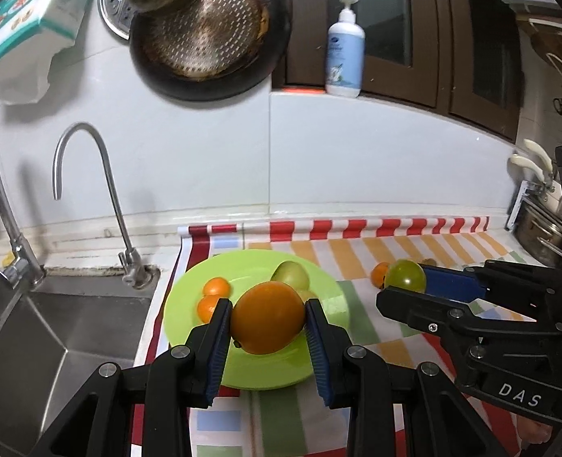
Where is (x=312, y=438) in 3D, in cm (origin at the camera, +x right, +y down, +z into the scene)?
(3.1, 18.3, 16.1)

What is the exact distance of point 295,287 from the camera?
286 millimetres

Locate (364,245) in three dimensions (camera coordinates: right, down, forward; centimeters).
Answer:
(15.0, 2.9, 43.2)

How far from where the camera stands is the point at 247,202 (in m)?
0.415

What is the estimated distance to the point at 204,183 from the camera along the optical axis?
0.387 meters

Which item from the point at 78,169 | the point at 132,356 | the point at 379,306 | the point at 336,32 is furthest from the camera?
the point at 78,169

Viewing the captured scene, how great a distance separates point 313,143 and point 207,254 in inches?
9.78

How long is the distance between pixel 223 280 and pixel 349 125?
11.92 inches

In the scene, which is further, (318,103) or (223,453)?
(318,103)

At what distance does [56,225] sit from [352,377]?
574mm

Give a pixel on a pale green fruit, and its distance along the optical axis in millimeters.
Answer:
[291,274], 291 millimeters

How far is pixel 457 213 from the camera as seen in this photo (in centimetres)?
48.4

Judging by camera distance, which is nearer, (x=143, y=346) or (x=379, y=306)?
(x=379, y=306)

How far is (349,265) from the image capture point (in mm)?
383

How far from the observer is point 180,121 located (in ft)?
1.078

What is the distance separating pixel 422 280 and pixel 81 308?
1.454 ft

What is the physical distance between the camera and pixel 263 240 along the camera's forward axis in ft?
1.407

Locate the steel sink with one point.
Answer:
(47, 331)

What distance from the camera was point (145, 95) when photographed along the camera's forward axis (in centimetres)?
29.5
